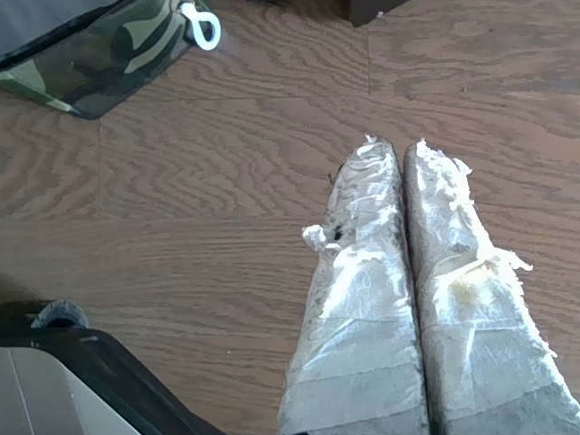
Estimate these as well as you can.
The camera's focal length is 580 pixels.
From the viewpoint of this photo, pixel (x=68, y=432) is 39.8 cm away.
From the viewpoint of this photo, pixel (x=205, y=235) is 63.9 cm away.
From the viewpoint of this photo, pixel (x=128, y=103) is 66.2 cm away.
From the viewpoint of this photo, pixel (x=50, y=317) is 57.8 cm away.
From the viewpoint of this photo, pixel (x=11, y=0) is 67.6 cm away.
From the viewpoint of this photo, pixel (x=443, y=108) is 60.6 cm away.
